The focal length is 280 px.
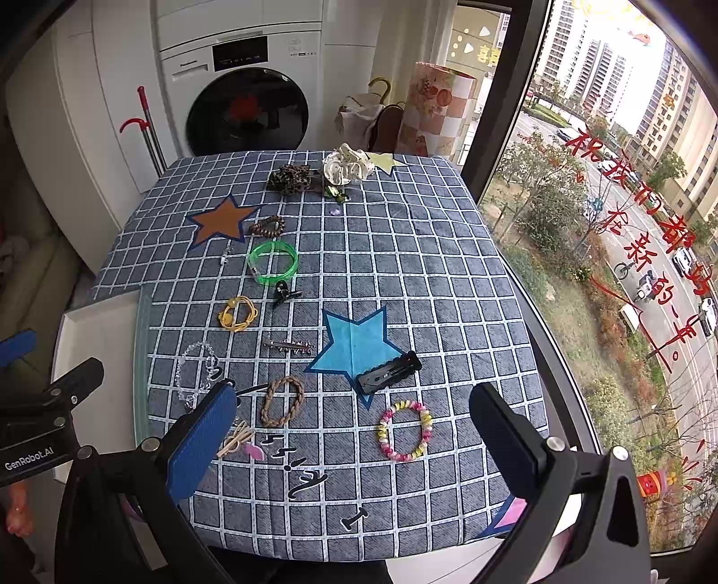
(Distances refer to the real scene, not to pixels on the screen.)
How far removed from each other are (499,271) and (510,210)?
0.72 m

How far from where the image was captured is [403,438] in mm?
289

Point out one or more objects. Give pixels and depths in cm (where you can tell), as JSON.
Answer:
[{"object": "black hair clip", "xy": [389, 372], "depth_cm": 32.6}, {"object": "braided brown bracelet", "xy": [283, 401]}]

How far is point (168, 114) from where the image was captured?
0.69 metres

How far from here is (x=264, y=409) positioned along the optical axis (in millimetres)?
292

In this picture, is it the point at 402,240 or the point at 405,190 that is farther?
the point at 405,190

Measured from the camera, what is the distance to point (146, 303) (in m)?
0.33

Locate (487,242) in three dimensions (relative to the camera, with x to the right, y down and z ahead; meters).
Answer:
(0.254, -0.119, 0.465)

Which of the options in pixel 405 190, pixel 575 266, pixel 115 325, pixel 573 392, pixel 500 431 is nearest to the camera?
pixel 500 431

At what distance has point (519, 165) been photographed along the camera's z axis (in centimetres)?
78.1

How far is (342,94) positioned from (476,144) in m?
0.60

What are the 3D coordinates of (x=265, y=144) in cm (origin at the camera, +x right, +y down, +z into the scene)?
(-35.4, -66.8, 96.0)

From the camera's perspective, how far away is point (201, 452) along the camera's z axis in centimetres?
7.4

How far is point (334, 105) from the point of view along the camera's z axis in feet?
3.12

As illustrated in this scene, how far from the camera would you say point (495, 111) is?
65.2 cm

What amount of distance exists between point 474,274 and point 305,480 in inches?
15.39

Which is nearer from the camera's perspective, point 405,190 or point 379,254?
point 379,254

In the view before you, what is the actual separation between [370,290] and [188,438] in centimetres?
34.1
